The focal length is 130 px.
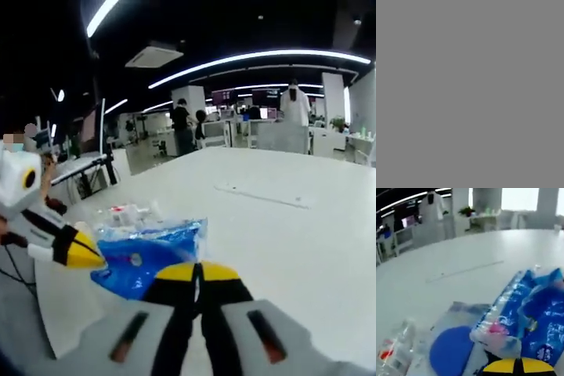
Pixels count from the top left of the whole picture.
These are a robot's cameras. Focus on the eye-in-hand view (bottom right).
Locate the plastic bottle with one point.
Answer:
(393, 357)

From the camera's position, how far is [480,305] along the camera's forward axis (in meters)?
0.269

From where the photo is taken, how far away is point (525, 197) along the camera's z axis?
2.818 m

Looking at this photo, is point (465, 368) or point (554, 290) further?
point (465, 368)

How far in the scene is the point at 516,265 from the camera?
18.08 inches

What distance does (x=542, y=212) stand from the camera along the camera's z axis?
2.414m

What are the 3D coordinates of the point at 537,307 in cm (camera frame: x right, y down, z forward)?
(7.5, 2.9, 13.5)

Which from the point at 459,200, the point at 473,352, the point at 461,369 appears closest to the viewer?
the point at 461,369

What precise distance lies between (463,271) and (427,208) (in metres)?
2.273

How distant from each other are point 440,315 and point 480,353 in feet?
0.463

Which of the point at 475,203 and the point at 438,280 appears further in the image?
the point at 475,203

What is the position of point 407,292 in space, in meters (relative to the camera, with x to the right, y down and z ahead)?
(-0.221, 0.025, 0.429)

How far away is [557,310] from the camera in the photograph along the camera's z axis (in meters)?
0.126

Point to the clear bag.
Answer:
[465,311]

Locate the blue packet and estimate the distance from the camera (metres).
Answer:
(542,325), 0.120 metres

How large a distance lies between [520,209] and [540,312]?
12.516 feet

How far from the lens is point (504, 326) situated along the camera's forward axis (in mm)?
132

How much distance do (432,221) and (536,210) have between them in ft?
8.383

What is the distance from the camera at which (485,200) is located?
4838 mm

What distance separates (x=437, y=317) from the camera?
300 millimetres
